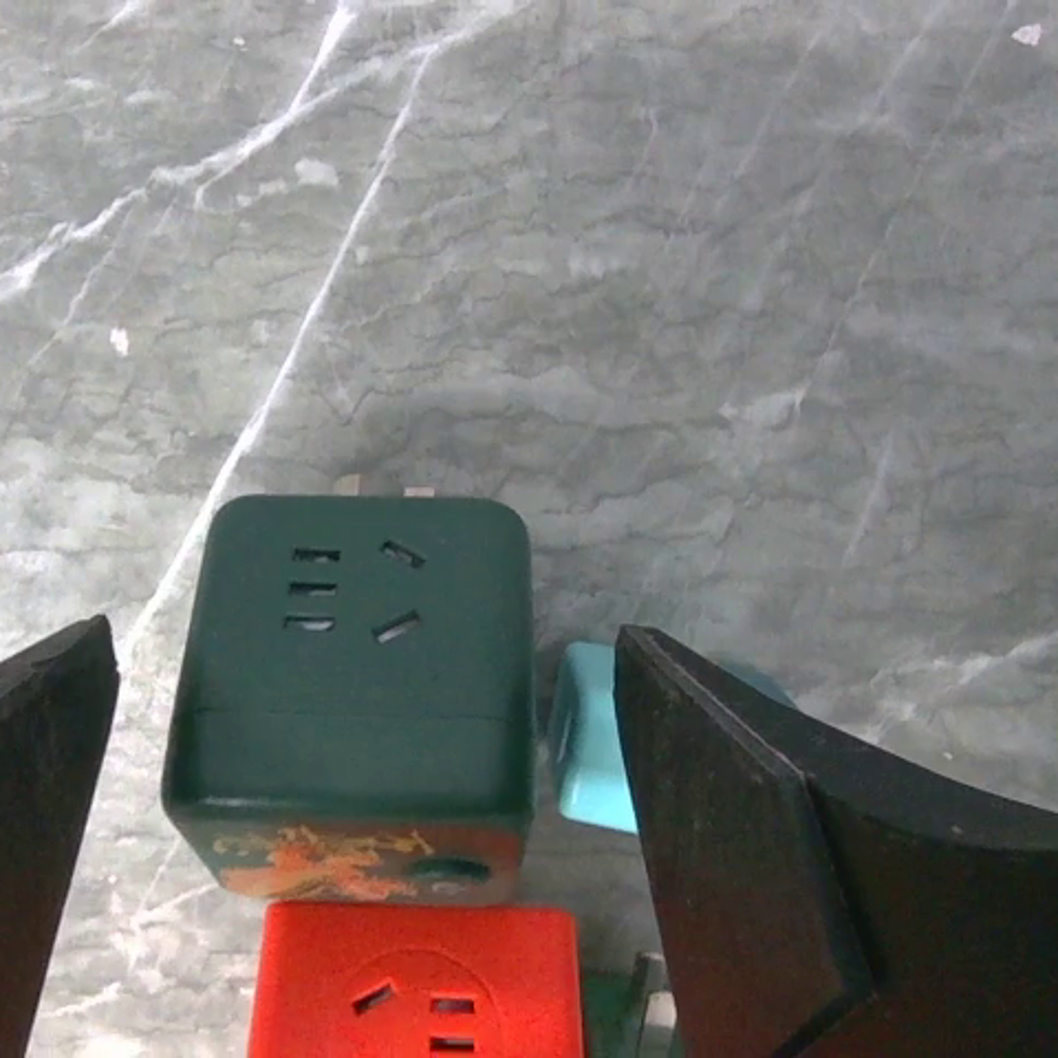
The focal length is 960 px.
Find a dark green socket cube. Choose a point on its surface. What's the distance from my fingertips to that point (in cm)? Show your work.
Where the fingertips would meet: pixel (365, 645), depth ≈ 14.9 cm
Dark green socket cube: pixel (349, 750), depth ≈ 14.1 cm
Ahead = object depth - fingertip depth = 14.1 - 14.9 = -0.8 cm
Right of the fingertips ≈ -0.2 cm
Down from the fingertips ≈ 1.5 cm
Straight-line distance = sqrt(ahead^2 + right^2 + down^2) = sqrt((-0.8)^2 + (-0.2)^2 + 1.5^2) = 1.7 cm
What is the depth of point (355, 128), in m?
0.195
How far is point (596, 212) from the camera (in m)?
0.195
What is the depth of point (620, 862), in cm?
21.8
